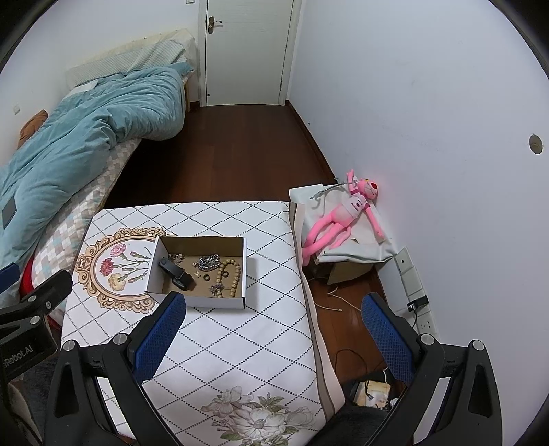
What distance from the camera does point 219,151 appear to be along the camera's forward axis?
4.619 ft

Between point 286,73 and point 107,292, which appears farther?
point 286,73

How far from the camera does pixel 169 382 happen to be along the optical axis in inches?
11.01

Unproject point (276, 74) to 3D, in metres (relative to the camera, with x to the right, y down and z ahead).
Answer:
(0.040, -1.636, 1.733)

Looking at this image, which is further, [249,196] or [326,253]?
[249,196]

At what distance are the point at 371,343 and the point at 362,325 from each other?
0.309 feet

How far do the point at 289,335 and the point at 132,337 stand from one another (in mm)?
344

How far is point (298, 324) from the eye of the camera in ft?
1.231

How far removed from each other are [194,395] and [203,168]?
1269mm

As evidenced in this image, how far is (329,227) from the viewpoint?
853 mm

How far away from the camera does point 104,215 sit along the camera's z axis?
0.470 metres

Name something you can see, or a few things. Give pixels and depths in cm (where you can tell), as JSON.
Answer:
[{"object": "pink plush toy", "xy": [346, 213], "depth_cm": 83.5}, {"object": "closed door", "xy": [247, 51]}]

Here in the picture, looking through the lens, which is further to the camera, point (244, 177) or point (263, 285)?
point (244, 177)

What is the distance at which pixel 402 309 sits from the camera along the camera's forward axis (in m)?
0.689

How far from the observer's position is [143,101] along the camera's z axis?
81.3 cm

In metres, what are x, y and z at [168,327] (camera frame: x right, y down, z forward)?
(-0.048, 0.044, 0.083)

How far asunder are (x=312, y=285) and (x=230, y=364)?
62.0 cm

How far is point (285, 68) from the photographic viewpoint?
167.4cm
